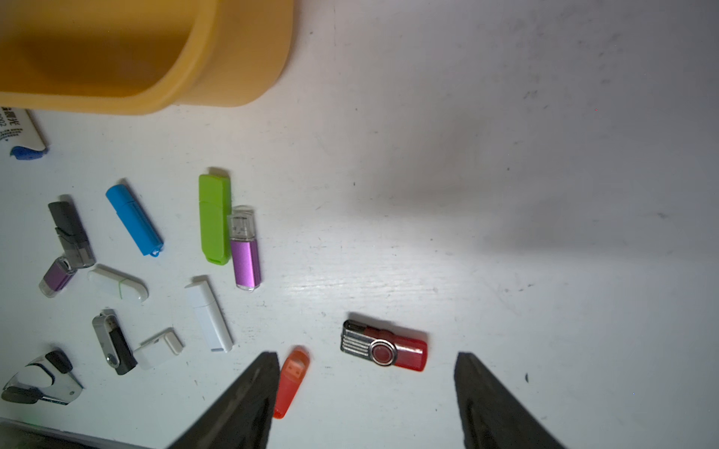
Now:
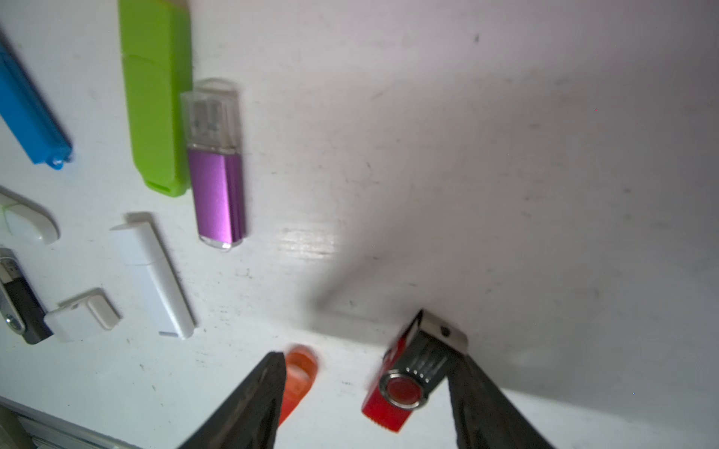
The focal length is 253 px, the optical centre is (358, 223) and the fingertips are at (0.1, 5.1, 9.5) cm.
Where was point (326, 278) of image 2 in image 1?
[307, 301]
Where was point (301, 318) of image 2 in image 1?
[296, 328]
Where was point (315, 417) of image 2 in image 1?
[312, 398]
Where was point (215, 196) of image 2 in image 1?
[245, 262]
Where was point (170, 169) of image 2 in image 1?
[221, 251]
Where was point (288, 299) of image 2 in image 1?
[288, 316]
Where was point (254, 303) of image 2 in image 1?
[268, 322]
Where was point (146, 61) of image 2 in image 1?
[211, 204]
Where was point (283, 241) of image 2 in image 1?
[282, 282]
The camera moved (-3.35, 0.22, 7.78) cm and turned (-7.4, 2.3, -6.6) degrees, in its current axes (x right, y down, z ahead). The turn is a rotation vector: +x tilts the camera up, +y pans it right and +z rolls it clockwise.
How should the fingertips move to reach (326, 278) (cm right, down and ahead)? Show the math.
Same point in image 1: (307, 301)
Lens distortion: small
Corrected for the turn = (307, 301) rotated by (7.4, -2.3, 6.6) degrees = (291, 260)
Shift in x = 291 - 326 = -35 px
Pixels from centre = 291 - 358 = -67 px
Depth = (focal length × move right - pixels from centre × move ahead) / shift = (253 × (-3.35) - (-67) × 7.78) / (-35) = (-847.55 - (-521.26)) / (-35) = -326.29 / (-35) = 9.3 cm
Right of the camera = (x - centre x) × depth / focal length = (326 - 358) × 9.3 / 253 = -1.2 cm
Down from the camera = (y - centre y) × depth / focal length = (278 - 223) × 9.3 / 253 = 2.0 cm
Offset = (right, down, depth) - fingertips = (-1.2, 2.0, 9.3) - (0.1, 5.1, 9.5) = (-1.3, -3.1, -0.2) cm
Would the fingertips close on that exact spot? no
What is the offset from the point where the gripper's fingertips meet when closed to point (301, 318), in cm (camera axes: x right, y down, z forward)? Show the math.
Same point in image 1: (296, 328)
Lens distortion: small, but non-square pixels can throw off triangulation
Depth by eye ≈ 10.6 cm
Right of the camera ≈ -2.4 cm
Down from the camera ≈ 3.7 cm
Offset = (right, down, depth) - fingertips = (-2.4, 3.7, 10.6) - (0.1, 5.1, 9.5) = (-2.5, -1.4, 1.1) cm
Would the fingertips close on that exact spot? no
